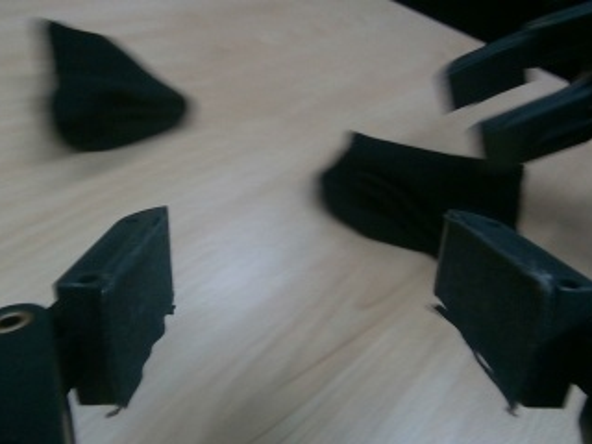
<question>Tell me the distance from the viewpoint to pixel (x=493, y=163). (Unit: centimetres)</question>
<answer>Depth: 17.8 cm.</answer>
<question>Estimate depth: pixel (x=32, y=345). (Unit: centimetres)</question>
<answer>I'd say 5.8 cm.</answer>
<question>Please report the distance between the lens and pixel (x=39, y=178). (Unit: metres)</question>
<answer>It's roughly 0.189 m from the lens.</answer>
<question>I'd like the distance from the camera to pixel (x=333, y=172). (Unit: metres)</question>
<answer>Roughly 0.241 m.</answer>
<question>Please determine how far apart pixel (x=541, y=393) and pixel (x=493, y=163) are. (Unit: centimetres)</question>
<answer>Roughly 12.5 cm.</answer>
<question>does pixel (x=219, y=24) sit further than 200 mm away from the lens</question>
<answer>Yes</answer>
